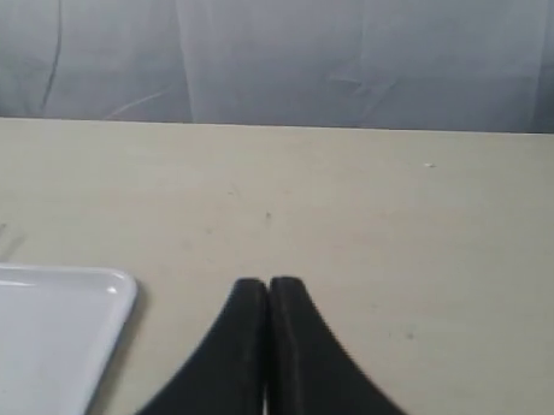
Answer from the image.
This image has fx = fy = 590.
Compute the depth of pixel (x=220, y=75) in camera coordinates.
[a] 230 inches
[b] 33 inches
[c] 63 inches
[d] 120 inches
b
From where this photo was taken, how far away is pixel (x=281, y=211)?
[a] 23 inches
[b] 49 inches
a
From the viewpoint of this shot, is pixel (x=293, y=357) under 2 inches away?
[a] Yes
[b] No
b
Determine the distance from pixel (x=15, y=386) to pixel (x=293, y=357).
[a] 22 inches
[b] 31 inches
[c] 11 inches
[d] 16 inches
d
Guess how far pixel (x=15, y=386) is from the lens.
[a] 17 inches
[b] 24 inches
a
Is it more than 30 inches from the camera to pixel (x=520, y=211)?
[a] Yes
[b] No
b
Guess how far pixel (x=383, y=117) is from the lens.
[a] 72 inches
[b] 7 inches
[c] 33 inches
[d] 15 inches
c
How far from the camera would you say pixel (x=104, y=343) is?
[a] 17 inches
[b] 10 inches
[c] 30 inches
[d] 6 inches
a
